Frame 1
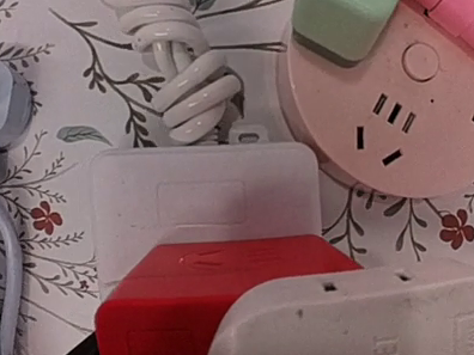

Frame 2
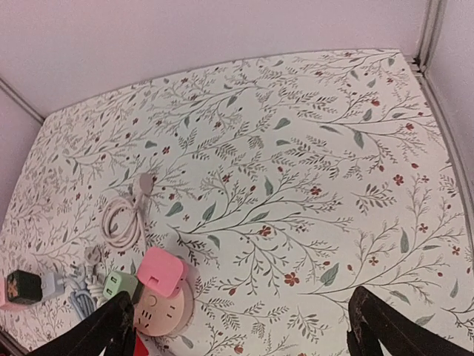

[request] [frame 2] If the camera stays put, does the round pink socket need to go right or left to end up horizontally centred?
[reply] Right
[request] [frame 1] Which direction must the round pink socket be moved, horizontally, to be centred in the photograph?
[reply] Left
